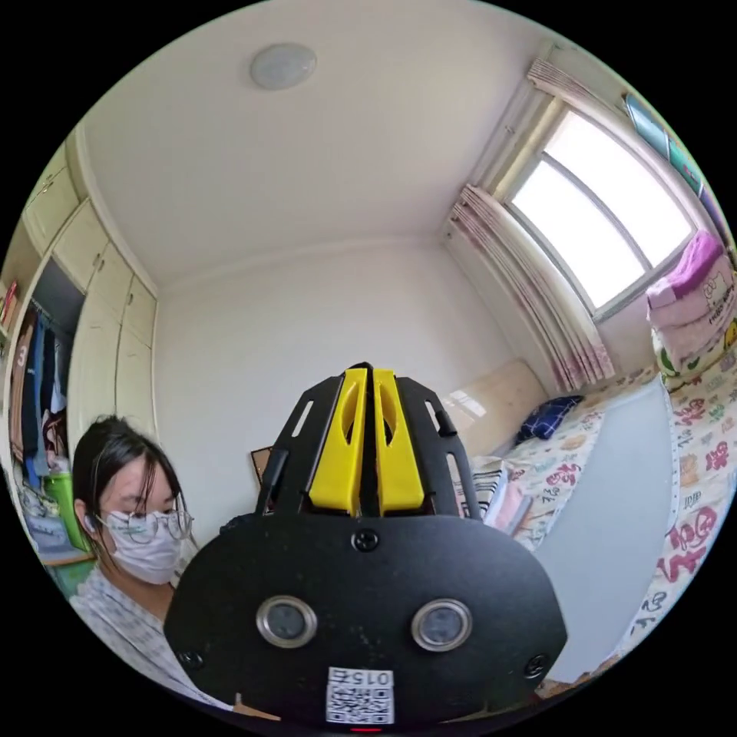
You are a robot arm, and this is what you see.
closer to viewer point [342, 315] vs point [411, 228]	point [342, 315]
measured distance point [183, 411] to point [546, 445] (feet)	9.6
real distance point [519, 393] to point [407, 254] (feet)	6.9
